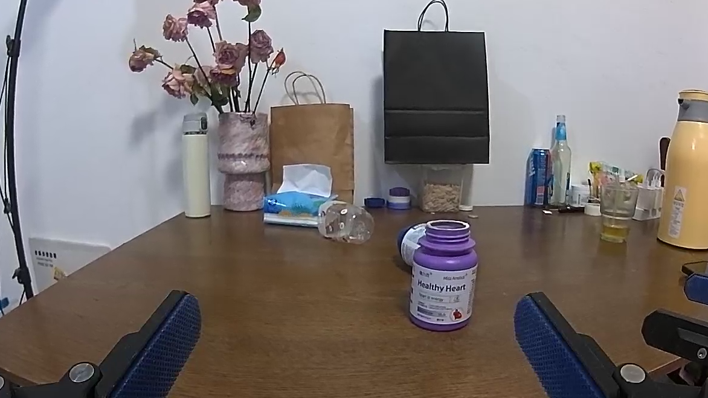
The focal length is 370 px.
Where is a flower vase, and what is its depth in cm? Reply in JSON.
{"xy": [243, 132], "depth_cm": 83.6}
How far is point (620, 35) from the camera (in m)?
0.950
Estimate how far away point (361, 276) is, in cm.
47.9
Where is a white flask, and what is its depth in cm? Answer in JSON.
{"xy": [196, 124], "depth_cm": 76.2}
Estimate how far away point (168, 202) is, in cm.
97.3
